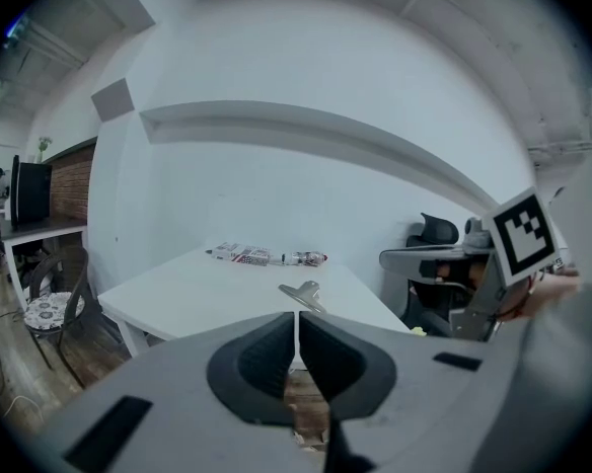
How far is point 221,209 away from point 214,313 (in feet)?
1.975

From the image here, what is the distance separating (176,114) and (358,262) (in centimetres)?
138.8

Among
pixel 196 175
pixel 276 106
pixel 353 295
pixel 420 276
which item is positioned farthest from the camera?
pixel 196 175

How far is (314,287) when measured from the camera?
1.753 feet

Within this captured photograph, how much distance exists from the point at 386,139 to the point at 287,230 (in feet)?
2.406

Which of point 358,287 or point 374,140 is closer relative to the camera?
point 358,287

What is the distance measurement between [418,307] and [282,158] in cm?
107.3

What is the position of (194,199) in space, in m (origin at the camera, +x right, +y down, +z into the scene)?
(-0.569, -0.209, 0.746)

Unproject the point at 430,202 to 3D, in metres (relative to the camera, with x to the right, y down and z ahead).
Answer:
(0.915, -0.231, 0.835)

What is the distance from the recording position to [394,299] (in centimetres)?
93.3

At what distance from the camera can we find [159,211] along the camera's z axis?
73.8cm

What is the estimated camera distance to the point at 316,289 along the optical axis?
20.63 inches

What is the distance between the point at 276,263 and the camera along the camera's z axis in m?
0.703

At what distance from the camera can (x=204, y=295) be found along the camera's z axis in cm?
36.5

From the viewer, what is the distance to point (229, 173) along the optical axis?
73.9cm

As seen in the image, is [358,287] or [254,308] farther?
[358,287]

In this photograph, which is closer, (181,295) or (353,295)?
(181,295)

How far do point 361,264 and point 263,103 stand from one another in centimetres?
99.7

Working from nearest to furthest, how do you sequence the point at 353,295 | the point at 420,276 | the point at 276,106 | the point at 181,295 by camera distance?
the point at 420,276
the point at 181,295
the point at 353,295
the point at 276,106

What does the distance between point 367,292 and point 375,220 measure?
0.458 metres

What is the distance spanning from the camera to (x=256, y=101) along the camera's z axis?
1.776ft

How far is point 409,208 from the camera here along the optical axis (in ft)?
2.729

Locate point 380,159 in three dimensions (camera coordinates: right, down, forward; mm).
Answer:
(496, -449, 772)
